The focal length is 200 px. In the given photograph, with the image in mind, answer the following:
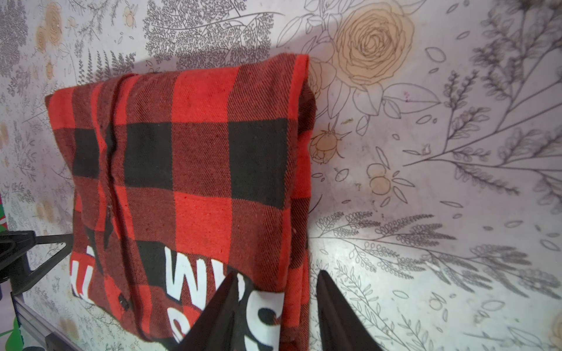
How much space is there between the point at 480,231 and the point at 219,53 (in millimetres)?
187

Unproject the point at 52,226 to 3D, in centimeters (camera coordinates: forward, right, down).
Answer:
(32.9, -37.6, 8.7)

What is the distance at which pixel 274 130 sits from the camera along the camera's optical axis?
9.3 centimetres

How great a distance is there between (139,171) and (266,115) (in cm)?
10.0

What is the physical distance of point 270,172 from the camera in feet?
0.315

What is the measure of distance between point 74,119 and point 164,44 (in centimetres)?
10.0

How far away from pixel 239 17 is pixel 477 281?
0.660 ft

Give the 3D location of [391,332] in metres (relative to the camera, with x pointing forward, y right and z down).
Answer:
(0.120, 0.070, 0.093)

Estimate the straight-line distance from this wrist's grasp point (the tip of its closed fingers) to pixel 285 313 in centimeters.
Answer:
3.0

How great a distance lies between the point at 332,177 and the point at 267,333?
3.39 inches

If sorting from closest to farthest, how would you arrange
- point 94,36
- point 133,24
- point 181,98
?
point 181,98
point 133,24
point 94,36

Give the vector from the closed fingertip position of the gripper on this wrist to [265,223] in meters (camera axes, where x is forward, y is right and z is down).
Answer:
(0.005, -0.005, -0.026)

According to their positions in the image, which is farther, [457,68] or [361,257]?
[361,257]

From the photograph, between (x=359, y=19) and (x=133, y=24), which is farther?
(x=133, y=24)

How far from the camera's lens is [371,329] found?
12.5cm

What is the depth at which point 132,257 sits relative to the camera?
0.150 m

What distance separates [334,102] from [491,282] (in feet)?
0.384

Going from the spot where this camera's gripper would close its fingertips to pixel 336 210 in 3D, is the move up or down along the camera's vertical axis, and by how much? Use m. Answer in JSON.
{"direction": "up", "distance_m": 0.027}

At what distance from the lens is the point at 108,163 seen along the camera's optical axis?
5.54 inches

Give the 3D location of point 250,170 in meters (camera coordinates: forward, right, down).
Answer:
(0.102, -0.014, 0.000)

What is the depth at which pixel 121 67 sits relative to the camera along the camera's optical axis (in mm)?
198

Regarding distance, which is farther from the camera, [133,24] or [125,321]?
[133,24]

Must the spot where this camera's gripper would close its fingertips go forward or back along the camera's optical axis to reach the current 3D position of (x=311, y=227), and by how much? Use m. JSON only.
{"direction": "forward", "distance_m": 0.039}

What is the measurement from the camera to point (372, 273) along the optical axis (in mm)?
121

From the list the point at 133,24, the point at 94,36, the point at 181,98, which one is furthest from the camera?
the point at 94,36

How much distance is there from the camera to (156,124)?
0.409ft

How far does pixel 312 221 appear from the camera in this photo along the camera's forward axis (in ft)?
0.436
